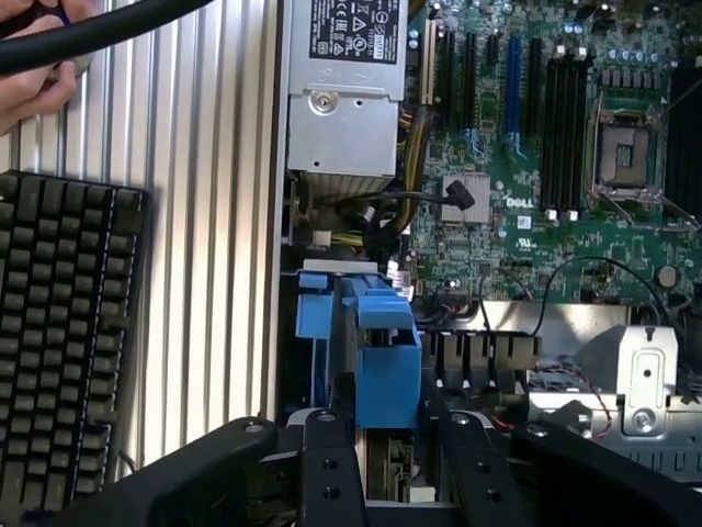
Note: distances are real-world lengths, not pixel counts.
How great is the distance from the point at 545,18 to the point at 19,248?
0.521 m

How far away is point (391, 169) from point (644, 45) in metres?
0.342

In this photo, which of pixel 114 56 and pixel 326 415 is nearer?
pixel 326 415

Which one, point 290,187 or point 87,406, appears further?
point 87,406

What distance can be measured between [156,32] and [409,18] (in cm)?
24.3

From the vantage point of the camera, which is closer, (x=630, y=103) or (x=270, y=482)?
(x=270, y=482)

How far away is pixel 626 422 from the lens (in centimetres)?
33.9

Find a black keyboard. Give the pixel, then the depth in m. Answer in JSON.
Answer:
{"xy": [60, 329], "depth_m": 0.371}

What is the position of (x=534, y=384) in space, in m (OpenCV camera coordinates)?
(0.153, 0.097, 0.356)

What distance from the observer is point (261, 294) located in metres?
0.418

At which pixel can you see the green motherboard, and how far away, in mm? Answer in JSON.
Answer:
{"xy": [517, 164], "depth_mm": 408}

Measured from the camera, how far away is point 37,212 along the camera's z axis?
1.213 ft

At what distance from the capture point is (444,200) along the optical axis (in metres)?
0.325

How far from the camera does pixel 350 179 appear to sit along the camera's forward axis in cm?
26.8

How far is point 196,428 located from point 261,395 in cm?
7.2

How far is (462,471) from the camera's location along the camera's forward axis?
3.31 inches

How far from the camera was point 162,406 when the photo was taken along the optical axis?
1.381 ft

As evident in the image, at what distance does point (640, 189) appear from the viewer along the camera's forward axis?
41.2cm

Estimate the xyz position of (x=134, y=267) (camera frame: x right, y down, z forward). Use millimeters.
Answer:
(-196, -1, 389)
